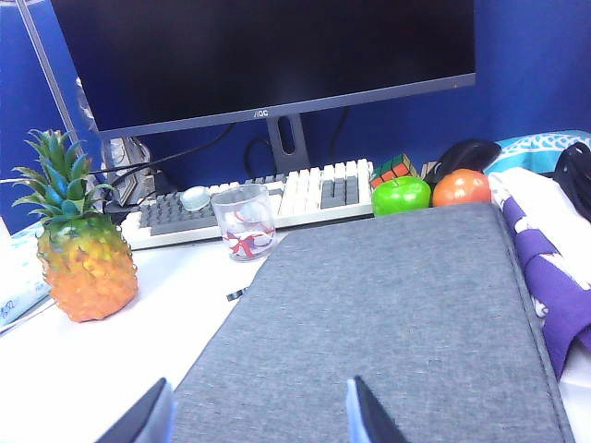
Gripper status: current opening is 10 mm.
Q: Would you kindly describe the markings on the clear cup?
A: The clear cup has red and white markings on its lower part.
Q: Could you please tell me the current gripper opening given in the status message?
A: The status message gives the current gripper opening as 10 mm.
Q: Which one is deeper in the image, the spot at pixel 188,347 or the spot at pixel 319,357?
A: The spot at pixel 188,347.
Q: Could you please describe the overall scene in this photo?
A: The photo shows a white desk with a large dark monitor and a keyboard in front of a blue backdrop. A grey cloth-like surface lies in the foreground, with a pineapple on the left and a green apple and an orange-red fruit towards the right. There is also a clear cup near the keyboard, and some fabric items are at the right edge.
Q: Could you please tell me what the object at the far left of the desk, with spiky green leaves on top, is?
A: It is a pineapple, which may be an artificial one.
Q: Estimate how far the point located at 388,315 lies from the pineapple located at 88,268 in the physical scene. No need to be exact. Spell it out.
A: Thirty-five centimetres.
Q: The point located at 388,315 vs the pineapple located at 88,268, which is nearer the lens?
A: The point located at 388,315.
